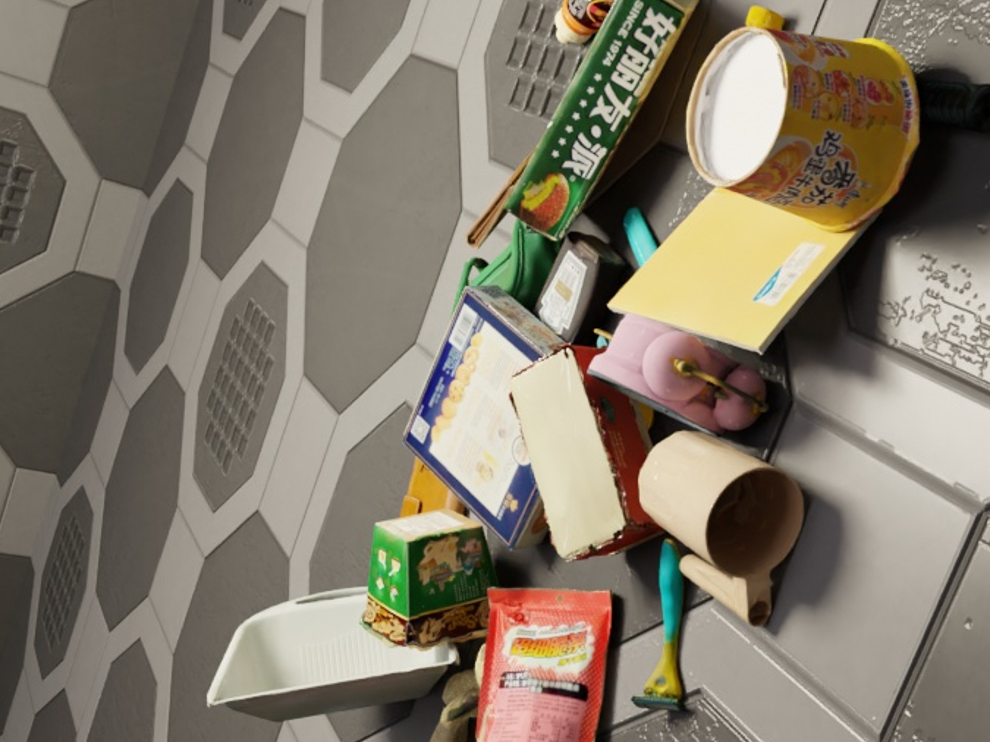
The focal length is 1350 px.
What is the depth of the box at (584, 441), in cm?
110.8
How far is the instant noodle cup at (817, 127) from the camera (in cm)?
93.4
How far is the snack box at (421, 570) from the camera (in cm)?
127.0
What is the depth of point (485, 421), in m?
1.23
